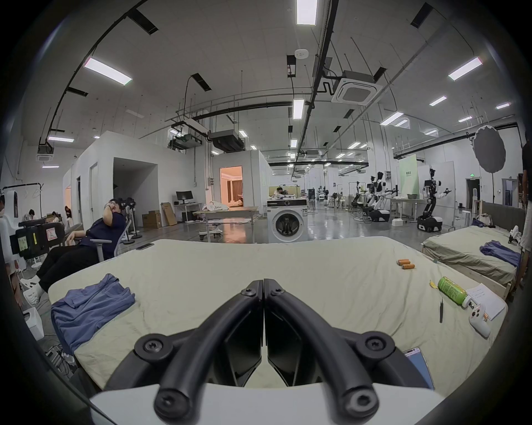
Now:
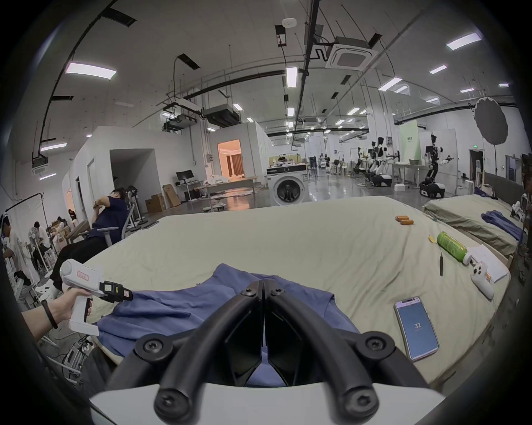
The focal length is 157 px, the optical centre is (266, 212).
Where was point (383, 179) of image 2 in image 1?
[381, 214]
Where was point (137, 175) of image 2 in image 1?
[137, 187]
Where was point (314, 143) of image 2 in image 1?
[313, 175]
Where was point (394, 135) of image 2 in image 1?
[393, 169]
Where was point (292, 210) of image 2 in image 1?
[293, 250]
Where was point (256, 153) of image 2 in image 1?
[257, 182]
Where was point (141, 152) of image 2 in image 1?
[144, 166]
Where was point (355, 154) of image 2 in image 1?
[354, 188]
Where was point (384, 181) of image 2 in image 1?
[382, 216]
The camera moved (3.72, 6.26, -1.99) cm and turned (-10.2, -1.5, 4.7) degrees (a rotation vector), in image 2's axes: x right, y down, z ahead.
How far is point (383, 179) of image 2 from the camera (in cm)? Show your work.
In image 1: (381, 214)
Lens distortion: too large to triangulate
Estimated depth ≈ 383.6 cm
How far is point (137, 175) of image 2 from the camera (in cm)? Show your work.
In image 1: (137, 187)
Lens distortion: too large to triangulate
Estimated depth ≈ 483.5 cm
